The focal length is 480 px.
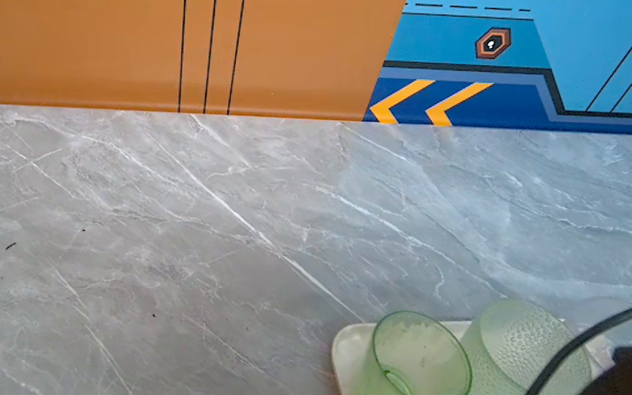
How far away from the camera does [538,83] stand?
79.5 cm

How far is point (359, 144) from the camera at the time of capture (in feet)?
2.303

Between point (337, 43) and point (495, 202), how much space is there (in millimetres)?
272

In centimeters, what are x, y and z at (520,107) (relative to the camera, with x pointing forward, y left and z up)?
(81.6, -28.2, 12.5)

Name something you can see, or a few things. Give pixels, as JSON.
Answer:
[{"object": "short green glass", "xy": [416, 366]}]

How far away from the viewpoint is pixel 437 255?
600 millimetres

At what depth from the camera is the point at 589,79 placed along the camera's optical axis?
2.654 feet

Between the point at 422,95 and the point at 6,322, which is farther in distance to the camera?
the point at 422,95

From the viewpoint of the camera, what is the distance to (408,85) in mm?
745

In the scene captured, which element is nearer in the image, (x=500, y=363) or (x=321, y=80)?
(x=500, y=363)

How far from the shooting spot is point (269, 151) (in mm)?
650

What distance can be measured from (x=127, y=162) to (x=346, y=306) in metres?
0.302

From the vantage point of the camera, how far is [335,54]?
68.6cm

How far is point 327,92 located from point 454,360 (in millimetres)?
406

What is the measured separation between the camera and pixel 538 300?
0.594 m

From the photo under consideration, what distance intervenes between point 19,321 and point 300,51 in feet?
1.543

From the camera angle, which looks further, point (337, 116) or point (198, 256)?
point (337, 116)

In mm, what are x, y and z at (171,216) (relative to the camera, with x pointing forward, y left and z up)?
(535, 167, -21)
